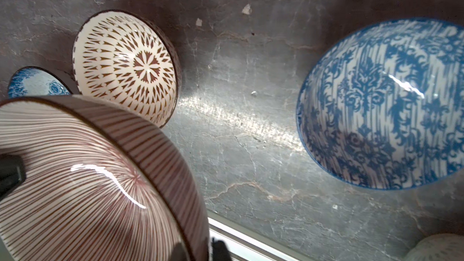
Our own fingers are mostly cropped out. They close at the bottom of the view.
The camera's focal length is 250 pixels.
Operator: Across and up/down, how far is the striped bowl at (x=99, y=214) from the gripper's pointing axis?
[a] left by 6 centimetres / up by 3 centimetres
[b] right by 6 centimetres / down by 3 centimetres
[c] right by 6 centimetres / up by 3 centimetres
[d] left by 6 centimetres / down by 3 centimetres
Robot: d
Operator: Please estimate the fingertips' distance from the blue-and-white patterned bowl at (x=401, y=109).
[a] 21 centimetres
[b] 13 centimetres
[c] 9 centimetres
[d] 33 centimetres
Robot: a
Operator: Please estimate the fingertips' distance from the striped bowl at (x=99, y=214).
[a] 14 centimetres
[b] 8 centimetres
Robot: b
